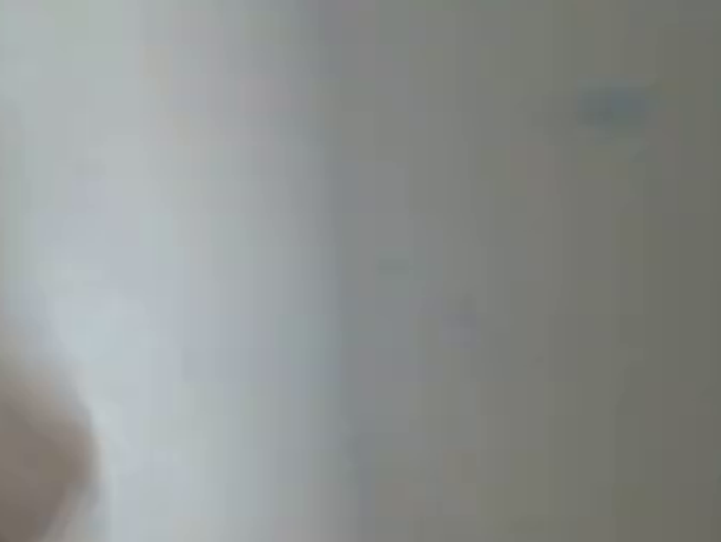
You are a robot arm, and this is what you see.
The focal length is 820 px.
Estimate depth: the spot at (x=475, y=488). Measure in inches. 21.8 in
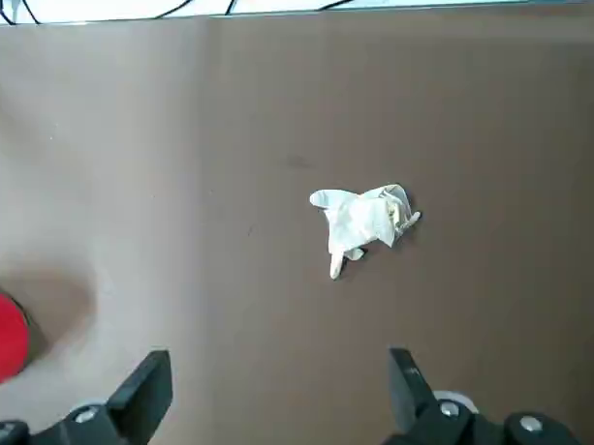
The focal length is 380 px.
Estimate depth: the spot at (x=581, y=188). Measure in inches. 25.5 in
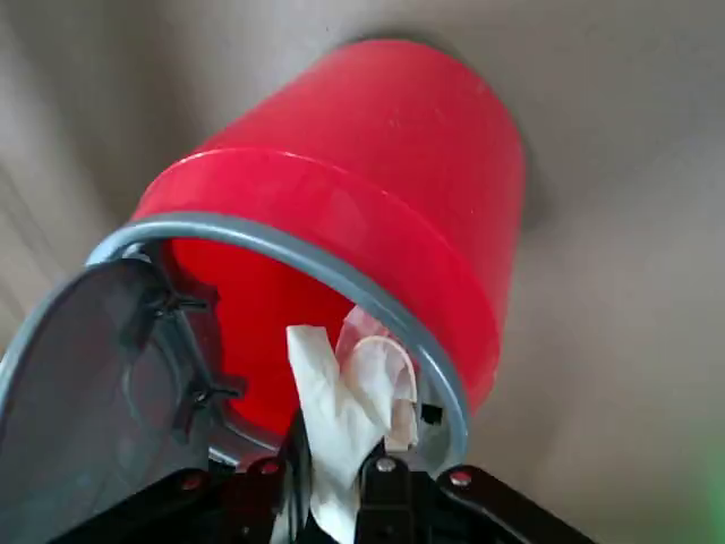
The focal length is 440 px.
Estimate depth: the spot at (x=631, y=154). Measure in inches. 10.9 in
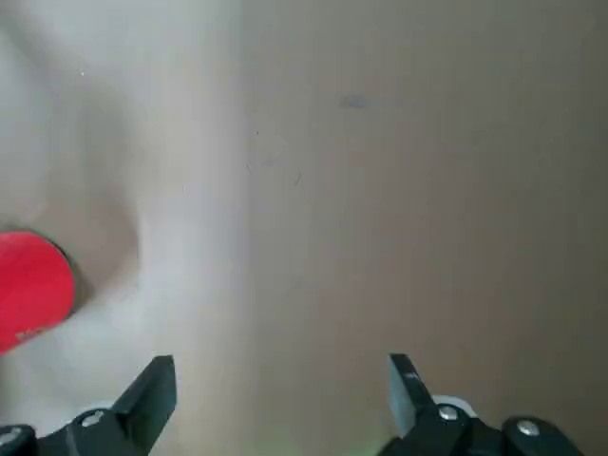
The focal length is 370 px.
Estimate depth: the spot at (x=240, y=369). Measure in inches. 26.0 in
